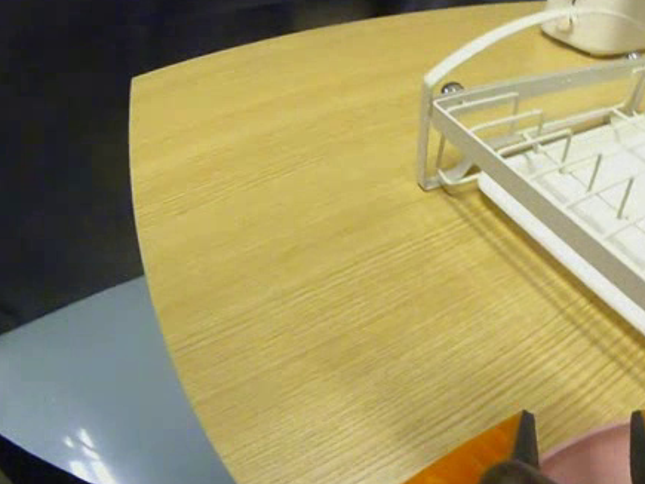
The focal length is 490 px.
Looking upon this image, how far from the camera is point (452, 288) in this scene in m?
0.257

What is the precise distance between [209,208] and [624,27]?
0.469 meters

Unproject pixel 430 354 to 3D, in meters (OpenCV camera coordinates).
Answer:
(0.050, 0.063, 0.230)

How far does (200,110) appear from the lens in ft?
1.524

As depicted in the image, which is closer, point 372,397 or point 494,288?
point 372,397

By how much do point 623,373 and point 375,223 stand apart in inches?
6.99

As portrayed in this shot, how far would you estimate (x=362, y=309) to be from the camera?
0.260 meters

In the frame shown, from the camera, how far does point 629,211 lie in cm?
27.3

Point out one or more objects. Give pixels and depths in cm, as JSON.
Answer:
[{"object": "wooden table", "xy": [313, 263], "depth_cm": 29.1}]

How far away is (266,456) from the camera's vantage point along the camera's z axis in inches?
8.32

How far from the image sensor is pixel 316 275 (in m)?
0.284

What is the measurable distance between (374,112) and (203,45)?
1.904 feet

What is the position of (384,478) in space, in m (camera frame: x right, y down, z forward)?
(0.015, 0.116, 0.190)

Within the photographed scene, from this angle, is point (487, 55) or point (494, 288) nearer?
point (494, 288)

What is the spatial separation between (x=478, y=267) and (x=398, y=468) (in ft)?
0.445

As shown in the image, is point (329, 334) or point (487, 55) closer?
point (329, 334)

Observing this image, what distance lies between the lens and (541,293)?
9.46 inches

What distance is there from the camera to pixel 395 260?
28.0 centimetres
